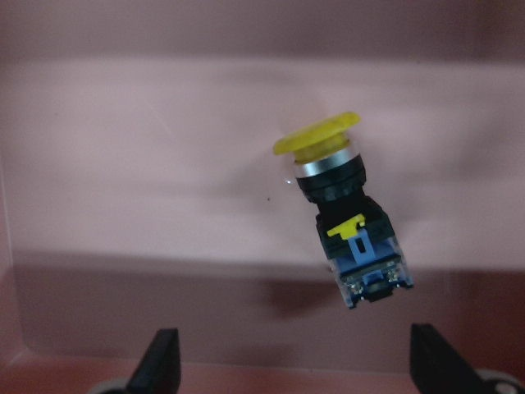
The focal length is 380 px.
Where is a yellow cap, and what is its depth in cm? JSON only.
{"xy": [320, 139], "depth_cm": 14.6}
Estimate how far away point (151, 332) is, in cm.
20.8
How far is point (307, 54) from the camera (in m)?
0.176
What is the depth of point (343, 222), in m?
0.151
